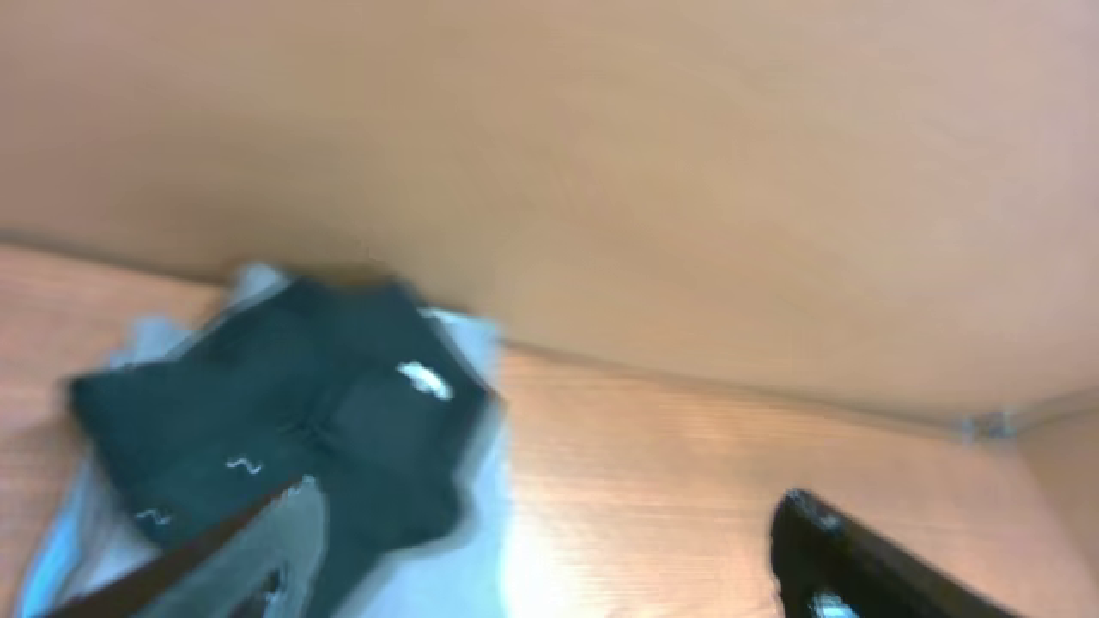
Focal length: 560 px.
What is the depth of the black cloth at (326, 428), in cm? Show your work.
Real size ≈ 21.4 cm
Edges: (142, 530), (457, 357)
Size in pixels = √((457 − 142)² + (530 − 357)²) = 359 px
Distance from the camera = focal length × real size ÷ size in pixels = 560 × 21.4 ÷ 359 = 33.4 cm
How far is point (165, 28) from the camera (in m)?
0.285
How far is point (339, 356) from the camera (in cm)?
33.0
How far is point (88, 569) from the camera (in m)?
0.281
